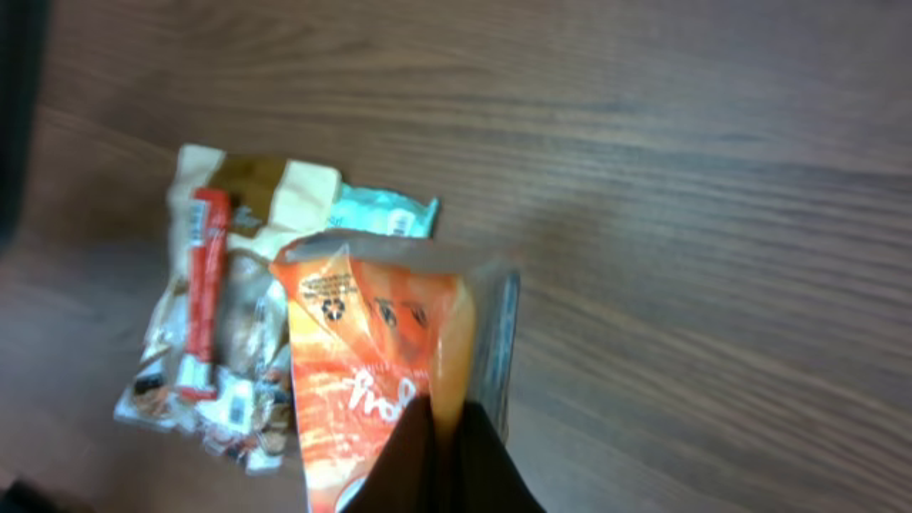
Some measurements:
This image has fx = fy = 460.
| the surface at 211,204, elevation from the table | 3.8 cm |
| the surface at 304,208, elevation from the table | 2.0 cm |
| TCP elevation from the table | 21.2 cm |
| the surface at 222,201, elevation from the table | 3.8 cm |
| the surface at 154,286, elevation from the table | 0.0 cm |
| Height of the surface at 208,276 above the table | 3.9 cm |
